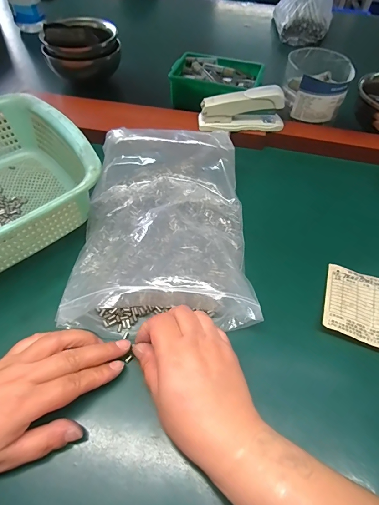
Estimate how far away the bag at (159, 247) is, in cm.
34.7
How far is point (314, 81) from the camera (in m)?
0.46
